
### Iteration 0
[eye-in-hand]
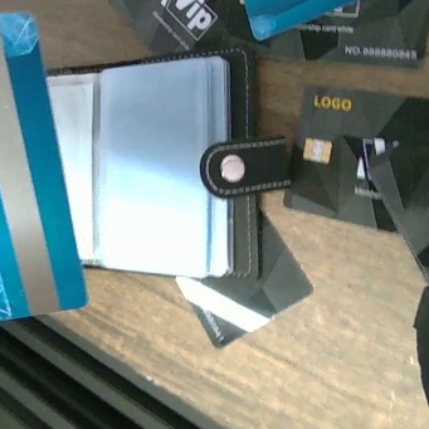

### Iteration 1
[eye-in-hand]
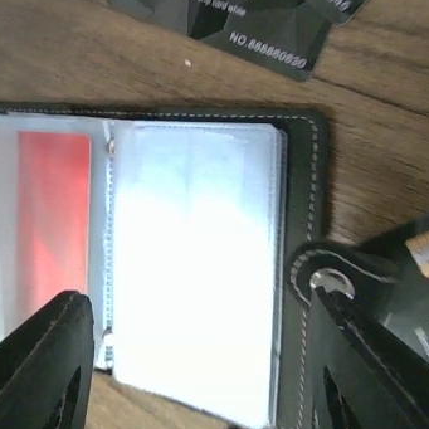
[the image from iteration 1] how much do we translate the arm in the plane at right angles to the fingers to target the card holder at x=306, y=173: right by 0.032 m, then up by 0.001 m
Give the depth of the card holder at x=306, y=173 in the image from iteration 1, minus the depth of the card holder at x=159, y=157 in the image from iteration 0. -0.076 m

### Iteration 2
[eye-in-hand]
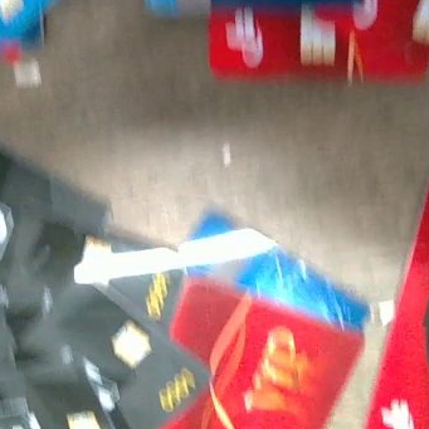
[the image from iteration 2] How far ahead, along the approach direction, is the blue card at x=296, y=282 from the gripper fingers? roughly 0.038 m
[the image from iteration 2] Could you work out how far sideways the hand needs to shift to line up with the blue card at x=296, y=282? right by 0.027 m
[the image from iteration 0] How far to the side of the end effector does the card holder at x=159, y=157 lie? left by 0.018 m
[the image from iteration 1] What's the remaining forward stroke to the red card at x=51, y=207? roughly 0.092 m
